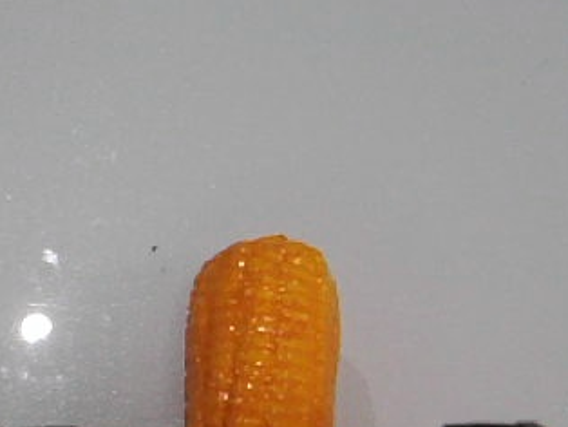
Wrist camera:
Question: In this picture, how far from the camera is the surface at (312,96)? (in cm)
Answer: 35.1 cm

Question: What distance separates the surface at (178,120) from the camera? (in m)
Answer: 0.341 m

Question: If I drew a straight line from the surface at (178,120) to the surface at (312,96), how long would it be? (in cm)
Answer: 5.3 cm

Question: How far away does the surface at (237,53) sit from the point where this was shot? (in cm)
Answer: 36.5 cm

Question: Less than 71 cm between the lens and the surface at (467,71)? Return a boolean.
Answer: true

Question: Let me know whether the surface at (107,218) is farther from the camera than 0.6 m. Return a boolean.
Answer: false

